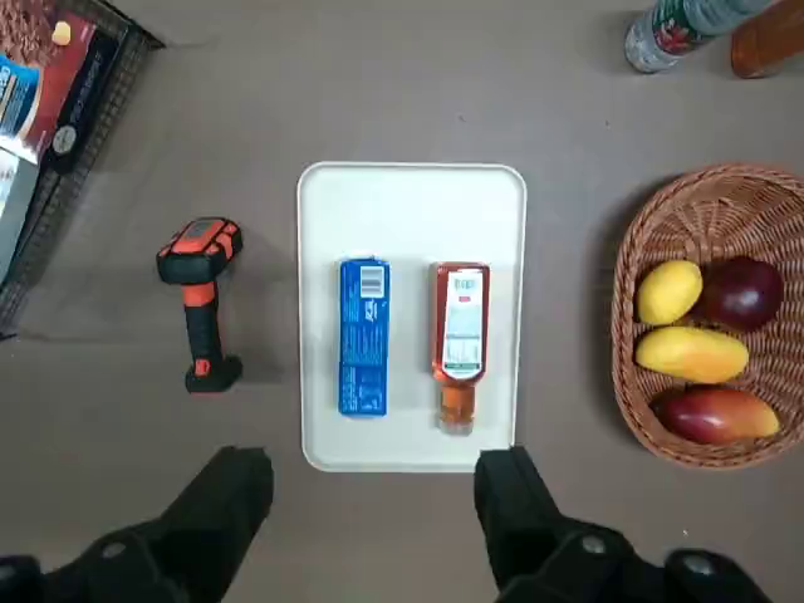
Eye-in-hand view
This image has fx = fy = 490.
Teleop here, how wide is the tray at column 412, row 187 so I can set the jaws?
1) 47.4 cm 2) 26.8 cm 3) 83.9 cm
2) 26.8 cm
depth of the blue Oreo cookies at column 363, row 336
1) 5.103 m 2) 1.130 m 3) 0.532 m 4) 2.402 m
3) 0.532 m
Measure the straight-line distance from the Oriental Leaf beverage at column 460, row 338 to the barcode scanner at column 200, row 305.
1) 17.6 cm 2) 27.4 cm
2) 27.4 cm
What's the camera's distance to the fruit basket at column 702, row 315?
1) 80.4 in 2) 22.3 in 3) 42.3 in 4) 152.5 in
2) 22.3 in
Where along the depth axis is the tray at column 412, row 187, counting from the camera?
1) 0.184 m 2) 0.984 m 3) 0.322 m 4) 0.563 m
4) 0.563 m
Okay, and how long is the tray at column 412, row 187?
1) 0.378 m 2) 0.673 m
1) 0.378 m
